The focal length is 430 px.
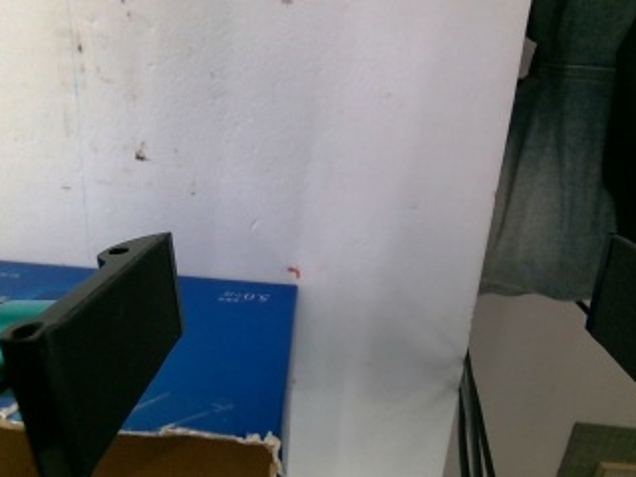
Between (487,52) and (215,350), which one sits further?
(487,52)

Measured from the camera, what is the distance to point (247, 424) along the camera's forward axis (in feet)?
0.602

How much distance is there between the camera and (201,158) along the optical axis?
30.9 cm

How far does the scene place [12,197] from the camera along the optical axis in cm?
31.6

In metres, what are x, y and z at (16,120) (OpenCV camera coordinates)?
(-0.202, -0.080, 0.302)

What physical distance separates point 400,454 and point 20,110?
0.397 meters

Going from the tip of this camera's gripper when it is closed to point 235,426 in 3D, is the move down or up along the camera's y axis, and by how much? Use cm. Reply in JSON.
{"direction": "down", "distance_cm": 7.1}

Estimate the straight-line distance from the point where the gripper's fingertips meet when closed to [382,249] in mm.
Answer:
217

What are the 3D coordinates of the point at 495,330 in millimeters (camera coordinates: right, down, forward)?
(435, 226, 1024)

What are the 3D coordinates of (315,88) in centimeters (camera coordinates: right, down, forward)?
(-0.2, -10.3, 29.6)

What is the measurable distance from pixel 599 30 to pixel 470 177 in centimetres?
18.6

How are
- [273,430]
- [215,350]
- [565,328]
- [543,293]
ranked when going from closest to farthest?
[273,430] < [215,350] < [543,293] < [565,328]

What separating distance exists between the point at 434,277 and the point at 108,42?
281 mm

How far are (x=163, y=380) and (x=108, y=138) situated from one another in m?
0.182

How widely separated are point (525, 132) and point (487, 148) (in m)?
0.123

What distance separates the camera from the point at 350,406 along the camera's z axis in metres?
0.365

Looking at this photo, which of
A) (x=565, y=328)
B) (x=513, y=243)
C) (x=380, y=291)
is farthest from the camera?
(x=565, y=328)

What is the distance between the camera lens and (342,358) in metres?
0.352

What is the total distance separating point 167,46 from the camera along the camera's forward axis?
28.9 centimetres

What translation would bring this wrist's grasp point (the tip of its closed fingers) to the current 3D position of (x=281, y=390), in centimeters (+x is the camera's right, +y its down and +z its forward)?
(-3.4, 6.5, 9.6)

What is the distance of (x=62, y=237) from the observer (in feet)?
1.064

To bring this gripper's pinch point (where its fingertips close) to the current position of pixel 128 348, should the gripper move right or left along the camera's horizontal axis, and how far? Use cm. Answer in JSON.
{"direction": "left", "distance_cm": 5.2}

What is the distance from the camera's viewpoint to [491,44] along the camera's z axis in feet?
0.942

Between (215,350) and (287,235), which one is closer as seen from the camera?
(215,350)

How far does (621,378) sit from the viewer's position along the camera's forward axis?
107.6 cm

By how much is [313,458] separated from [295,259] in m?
0.185

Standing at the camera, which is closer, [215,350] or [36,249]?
[215,350]
